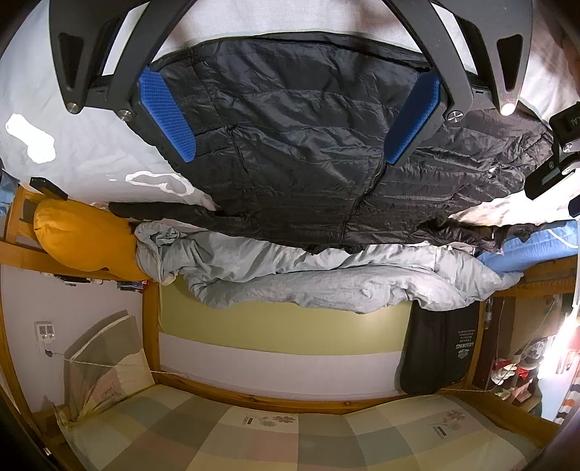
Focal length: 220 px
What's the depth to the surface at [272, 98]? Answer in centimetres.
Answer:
16.0
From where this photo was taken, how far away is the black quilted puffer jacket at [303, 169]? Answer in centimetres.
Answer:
26.9
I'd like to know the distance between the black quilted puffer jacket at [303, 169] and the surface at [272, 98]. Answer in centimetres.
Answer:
11.8
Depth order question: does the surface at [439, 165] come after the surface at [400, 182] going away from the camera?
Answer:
No.
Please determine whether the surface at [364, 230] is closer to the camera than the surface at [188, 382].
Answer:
Yes.
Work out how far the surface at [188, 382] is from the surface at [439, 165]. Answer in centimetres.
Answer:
152.0
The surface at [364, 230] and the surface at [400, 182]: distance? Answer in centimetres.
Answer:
29.9
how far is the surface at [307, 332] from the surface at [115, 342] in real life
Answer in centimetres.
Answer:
101.4
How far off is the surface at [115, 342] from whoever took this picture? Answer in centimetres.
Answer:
73.2
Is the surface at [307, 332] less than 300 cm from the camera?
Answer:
Yes.
